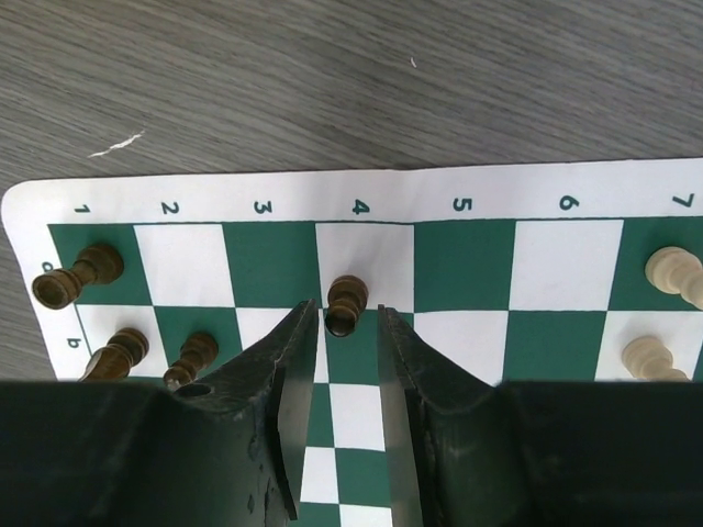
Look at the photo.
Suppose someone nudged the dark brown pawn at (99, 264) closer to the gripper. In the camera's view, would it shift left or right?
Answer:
right
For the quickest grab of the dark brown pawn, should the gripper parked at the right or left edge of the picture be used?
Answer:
left
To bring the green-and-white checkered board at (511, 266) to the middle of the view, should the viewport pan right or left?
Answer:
right
